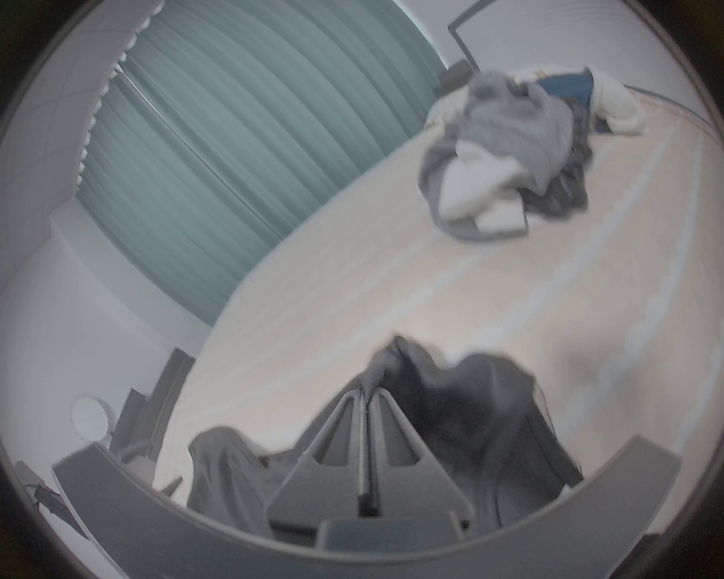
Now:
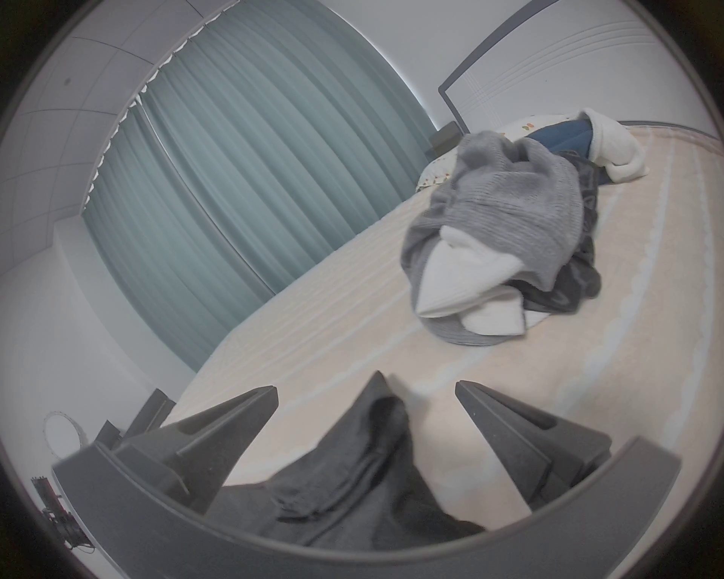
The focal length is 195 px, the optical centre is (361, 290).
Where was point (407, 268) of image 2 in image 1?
[424, 187]
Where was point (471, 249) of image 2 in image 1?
[482, 159]
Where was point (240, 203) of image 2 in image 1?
[240, 151]
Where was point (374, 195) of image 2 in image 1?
[380, 133]
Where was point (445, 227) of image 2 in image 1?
[460, 142]
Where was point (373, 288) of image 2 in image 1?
[390, 213]
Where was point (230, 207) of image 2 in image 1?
[230, 157]
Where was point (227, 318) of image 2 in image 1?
[238, 268]
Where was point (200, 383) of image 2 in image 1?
[222, 329]
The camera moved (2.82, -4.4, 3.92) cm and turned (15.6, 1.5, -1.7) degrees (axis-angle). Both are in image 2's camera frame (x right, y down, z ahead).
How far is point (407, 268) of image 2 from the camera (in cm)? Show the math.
Match in image 1: (424, 187)
Lens distortion: too large to triangulate
Depth by eye ≈ 26.1 cm
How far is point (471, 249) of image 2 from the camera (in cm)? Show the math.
Match in image 1: (482, 159)
Lens distortion: too large to triangulate
Depth by eye ≈ 13.3 cm
